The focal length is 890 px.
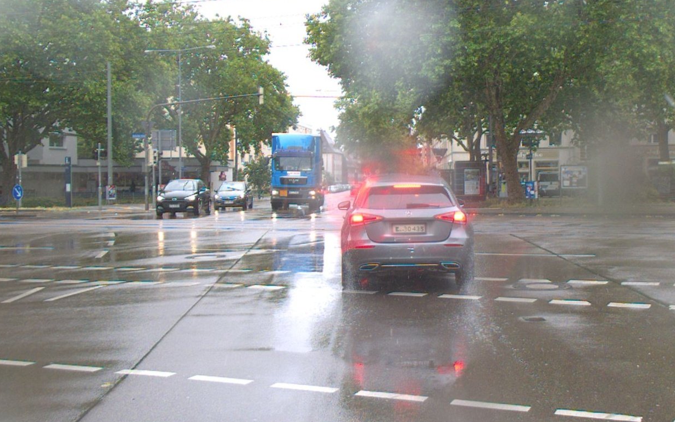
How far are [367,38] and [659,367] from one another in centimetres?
3974

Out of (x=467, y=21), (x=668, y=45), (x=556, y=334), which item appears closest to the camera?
(x=556, y=334)

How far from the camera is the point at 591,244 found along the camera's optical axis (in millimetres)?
17470

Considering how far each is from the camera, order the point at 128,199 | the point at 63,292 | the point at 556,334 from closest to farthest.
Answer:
the point at 556,334
the point at 63,292
the point at 128,199

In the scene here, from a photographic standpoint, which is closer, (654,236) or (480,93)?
(654,236)

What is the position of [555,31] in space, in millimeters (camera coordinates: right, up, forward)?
(10267, 8043, 41066)

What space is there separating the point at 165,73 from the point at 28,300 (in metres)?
58.4

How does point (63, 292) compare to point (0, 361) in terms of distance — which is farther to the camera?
point (63, 292)

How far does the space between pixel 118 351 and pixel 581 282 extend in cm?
659

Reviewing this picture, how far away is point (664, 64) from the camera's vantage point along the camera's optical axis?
143 ft

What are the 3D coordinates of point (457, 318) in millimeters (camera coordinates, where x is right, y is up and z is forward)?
(1478, -1266, 10907)

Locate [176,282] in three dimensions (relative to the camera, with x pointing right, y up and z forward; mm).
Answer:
(-2350, -991, 13189)

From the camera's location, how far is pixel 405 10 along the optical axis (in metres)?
42.2

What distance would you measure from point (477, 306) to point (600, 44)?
33.6 meters

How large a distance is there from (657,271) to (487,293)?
3419 mm

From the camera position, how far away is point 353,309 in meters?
10.6

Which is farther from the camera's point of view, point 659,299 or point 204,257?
point 204,257

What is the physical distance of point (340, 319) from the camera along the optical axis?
35.8ft

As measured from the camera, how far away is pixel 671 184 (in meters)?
58.2

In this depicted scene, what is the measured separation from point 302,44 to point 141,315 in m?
38.6

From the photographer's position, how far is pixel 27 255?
124ft

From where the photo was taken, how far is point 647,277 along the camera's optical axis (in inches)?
487

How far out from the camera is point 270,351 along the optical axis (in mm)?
7803
